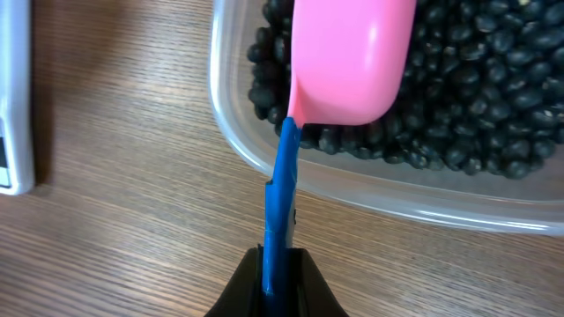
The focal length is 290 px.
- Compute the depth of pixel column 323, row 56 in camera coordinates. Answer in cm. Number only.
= 10.5
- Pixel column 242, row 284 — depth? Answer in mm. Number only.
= 68
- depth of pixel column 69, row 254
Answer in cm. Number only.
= 23.2
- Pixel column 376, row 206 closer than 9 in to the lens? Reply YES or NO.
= YES
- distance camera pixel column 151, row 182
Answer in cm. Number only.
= 20.7
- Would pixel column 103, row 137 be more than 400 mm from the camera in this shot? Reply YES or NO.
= NO
